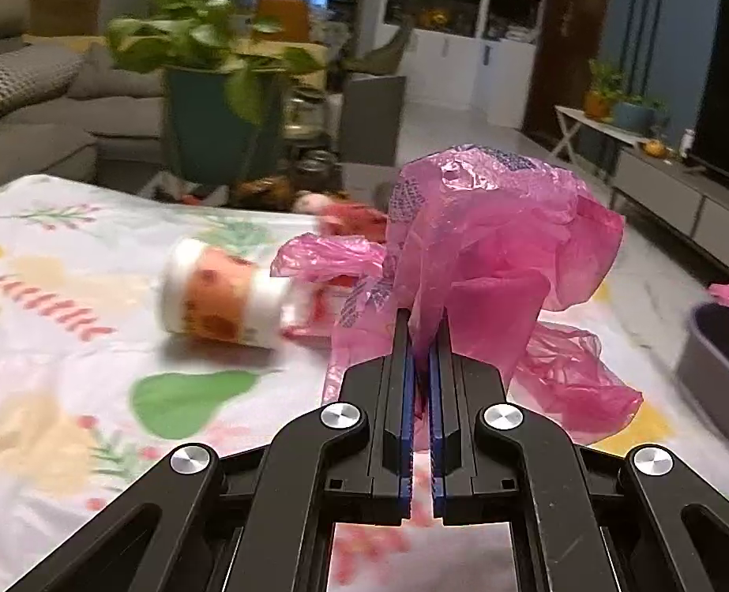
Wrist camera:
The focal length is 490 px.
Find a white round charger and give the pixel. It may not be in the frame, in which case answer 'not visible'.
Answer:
not visible
More than 5 inches between the camera and the paper cup? Answer yes or no. It may not be in the frame, in which case answer 'not visible'.
Answer:
yes
Report the depth value at the potted green plant @ 208,80. No need to be exact. It may not be in the frame, in which case answer 'not visible'.
Answer:
~20 inches
